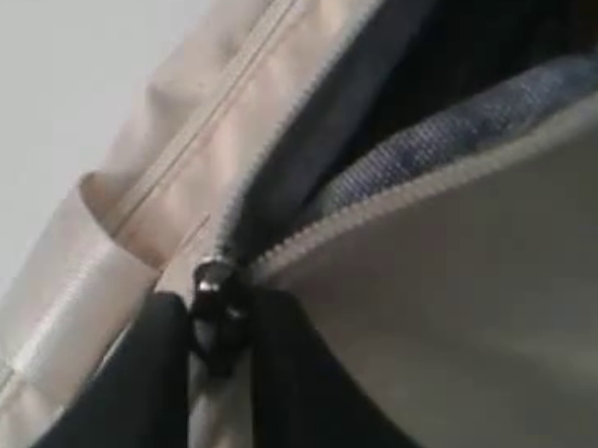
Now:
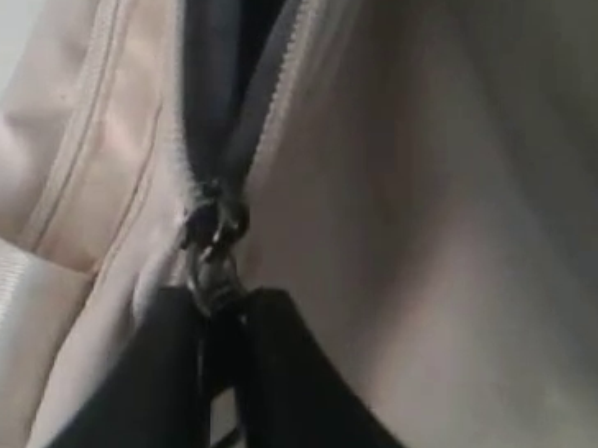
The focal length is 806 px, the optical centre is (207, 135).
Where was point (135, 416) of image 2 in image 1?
on the gripper
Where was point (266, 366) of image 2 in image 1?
on the gripper
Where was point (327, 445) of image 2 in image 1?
on the gripper
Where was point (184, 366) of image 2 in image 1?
on the gripper
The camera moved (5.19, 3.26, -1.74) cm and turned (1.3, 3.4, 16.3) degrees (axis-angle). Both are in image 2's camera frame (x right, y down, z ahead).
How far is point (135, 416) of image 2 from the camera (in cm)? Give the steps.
Match in image 1: it moves with the camera, so can't triangulate
Estimated depth ~ 8.3 cm
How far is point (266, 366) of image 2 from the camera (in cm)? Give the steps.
Match in image 1: it moves with the camera, so can't triangulate
Estimated depth ~ 9.3 cm
